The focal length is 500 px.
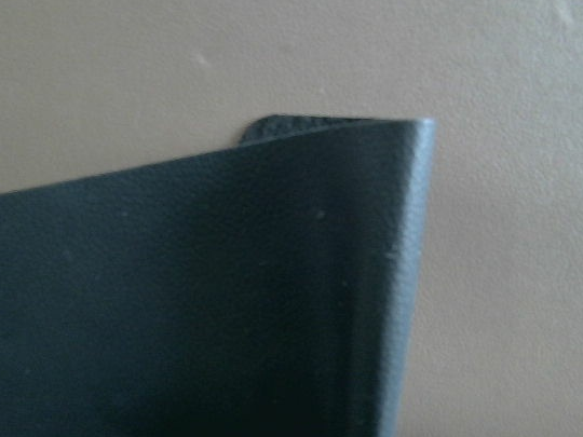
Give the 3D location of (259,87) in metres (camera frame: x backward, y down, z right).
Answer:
(-0.133, -0.034, -0.008)

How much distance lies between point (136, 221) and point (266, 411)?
0.062 meters

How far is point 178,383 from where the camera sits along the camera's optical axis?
0.138m

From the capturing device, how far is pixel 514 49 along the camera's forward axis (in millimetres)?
129

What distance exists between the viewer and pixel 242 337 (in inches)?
5.26

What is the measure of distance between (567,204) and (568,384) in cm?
5.4

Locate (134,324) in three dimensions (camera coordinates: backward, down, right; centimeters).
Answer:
(-13.7, 2.9, -4.3)

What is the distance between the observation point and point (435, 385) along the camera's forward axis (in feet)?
0.479

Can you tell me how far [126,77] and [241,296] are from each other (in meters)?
0.066

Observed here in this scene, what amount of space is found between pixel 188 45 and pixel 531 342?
126 millimetres

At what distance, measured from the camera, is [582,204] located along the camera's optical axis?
13.6cm

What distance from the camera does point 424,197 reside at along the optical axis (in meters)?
0.134

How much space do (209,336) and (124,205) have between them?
0.042 m

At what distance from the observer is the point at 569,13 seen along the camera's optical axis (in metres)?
0.127

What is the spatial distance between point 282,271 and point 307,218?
15mm

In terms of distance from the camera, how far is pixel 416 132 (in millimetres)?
129

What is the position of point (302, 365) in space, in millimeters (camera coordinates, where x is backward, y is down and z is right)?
(-132, 39, 3)

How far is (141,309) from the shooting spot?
0.136 meters
